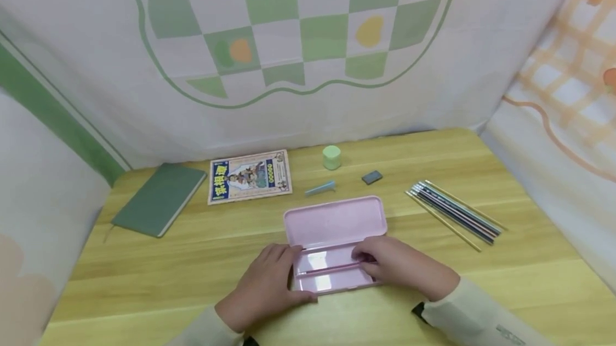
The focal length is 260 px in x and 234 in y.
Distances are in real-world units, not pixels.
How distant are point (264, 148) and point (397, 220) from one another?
39.4cm

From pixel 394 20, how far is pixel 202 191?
1.925 feet

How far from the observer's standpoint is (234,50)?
468mm

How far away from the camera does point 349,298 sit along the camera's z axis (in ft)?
1.576

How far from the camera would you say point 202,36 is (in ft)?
1.434

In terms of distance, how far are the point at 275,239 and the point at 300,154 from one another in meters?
0.279

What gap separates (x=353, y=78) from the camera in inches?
22.03

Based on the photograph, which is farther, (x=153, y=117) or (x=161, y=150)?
(x=161, y=150)

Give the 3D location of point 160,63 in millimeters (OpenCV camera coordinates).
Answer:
(-270, -222, 466)

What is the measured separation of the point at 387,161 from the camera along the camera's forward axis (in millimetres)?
681

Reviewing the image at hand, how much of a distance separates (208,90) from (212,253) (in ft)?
1.227

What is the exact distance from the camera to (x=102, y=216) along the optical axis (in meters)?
0.624

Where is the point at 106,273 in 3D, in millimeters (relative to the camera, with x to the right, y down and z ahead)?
(-410, 227, 525)

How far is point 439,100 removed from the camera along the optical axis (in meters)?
0.652

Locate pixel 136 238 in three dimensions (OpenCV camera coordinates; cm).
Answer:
(-38.6, 16.5, 58.2)

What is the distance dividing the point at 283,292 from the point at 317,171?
0.340 metres

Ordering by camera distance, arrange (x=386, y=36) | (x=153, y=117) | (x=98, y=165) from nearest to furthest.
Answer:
(x=386, y=36) → (x=153, y=117) → (x=98, y=165)

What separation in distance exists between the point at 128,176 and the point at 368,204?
2.123 ft

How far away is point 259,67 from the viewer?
0.508m

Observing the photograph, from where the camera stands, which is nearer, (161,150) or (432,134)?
(161,150)

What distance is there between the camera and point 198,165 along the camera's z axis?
72.0 centimetres

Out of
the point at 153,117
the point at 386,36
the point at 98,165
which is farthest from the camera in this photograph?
the point at 98,165

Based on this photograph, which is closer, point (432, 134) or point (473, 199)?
point (473, 199)
